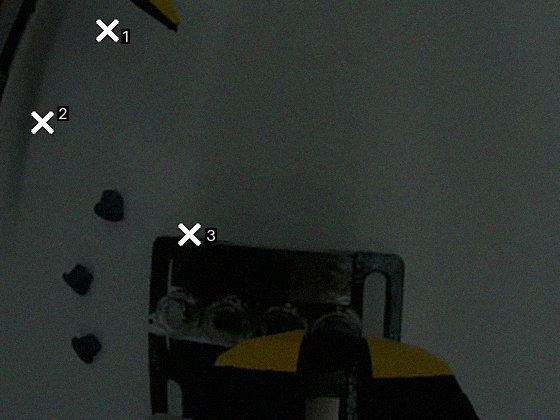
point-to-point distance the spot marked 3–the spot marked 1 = 170 mm
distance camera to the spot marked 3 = 208 mm
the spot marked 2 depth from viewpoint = 233 mm
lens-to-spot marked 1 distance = 236 mm
